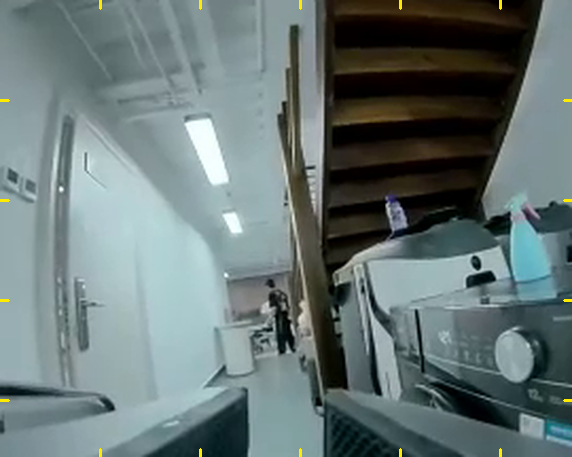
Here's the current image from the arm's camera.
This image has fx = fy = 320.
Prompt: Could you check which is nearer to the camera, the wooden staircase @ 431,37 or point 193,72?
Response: The wooden staircase @ 431,37.

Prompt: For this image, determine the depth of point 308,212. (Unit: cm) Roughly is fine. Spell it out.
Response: Two hundred twenty-three centimetres.

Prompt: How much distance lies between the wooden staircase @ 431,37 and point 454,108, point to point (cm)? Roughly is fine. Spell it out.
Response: Forty-six centimetres.

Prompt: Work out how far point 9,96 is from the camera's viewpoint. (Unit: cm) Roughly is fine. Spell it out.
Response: One hundred three centimetres.

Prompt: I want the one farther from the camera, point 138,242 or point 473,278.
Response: Point 138,242.

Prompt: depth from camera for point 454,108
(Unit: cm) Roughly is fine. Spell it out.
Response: One hundred seventy-three centimetres.

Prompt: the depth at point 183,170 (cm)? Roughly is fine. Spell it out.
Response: Three hundred forty-nine centimetres.

